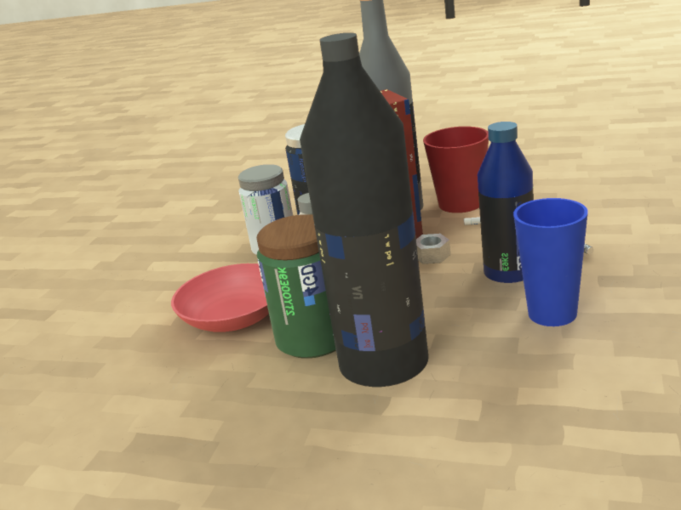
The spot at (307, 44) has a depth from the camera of 2.229m.
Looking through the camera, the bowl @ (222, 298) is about 0.894m away.
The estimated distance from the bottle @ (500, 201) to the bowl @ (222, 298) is 0.336m.
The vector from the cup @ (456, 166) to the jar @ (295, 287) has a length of 0.358m.
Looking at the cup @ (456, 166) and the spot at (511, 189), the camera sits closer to the spot at (511, 189).
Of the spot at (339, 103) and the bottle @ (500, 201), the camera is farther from the bottle @ (500, 201).
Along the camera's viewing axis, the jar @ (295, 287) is 0.725m out.
